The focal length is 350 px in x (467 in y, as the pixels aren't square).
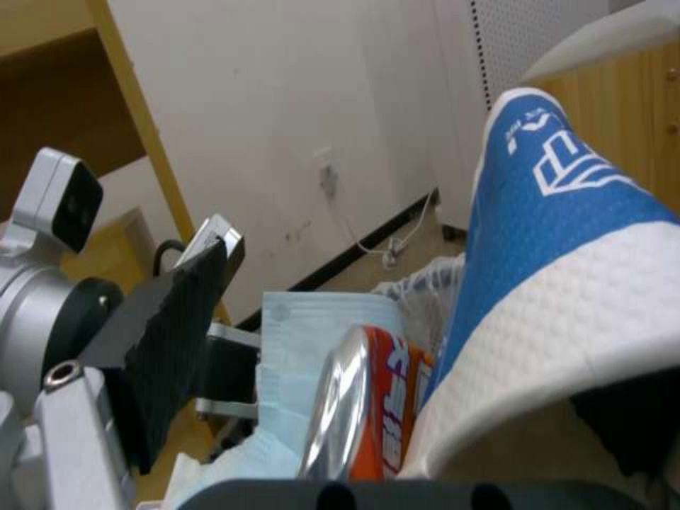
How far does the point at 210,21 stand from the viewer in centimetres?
115.0

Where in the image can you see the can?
[362,411]

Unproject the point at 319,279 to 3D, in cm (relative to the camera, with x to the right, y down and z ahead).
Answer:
(-8.8, 7.9, 142.2)

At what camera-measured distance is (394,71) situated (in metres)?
1.45

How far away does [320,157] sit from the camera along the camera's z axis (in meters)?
1.38

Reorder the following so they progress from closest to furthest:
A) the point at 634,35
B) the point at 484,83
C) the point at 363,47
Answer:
the point at 634,35, the point at 484,83, the point at 363,47

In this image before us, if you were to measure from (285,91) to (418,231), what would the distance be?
682mm

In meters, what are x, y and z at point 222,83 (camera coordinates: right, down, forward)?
(-0.410, -0.444, 1.195)

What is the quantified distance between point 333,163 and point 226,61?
0.48m

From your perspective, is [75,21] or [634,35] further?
[634,35]

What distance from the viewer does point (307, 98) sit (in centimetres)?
132.4

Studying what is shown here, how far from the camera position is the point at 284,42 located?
125.7cm

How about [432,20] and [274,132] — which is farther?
[274,132]

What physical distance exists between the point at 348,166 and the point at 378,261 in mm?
317

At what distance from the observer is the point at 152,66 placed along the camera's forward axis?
43.51 inches

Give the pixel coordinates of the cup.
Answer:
(567,268)

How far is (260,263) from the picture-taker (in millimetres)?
1339

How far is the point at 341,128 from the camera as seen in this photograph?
1.40 meters

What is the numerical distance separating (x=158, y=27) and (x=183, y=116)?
0.699ft
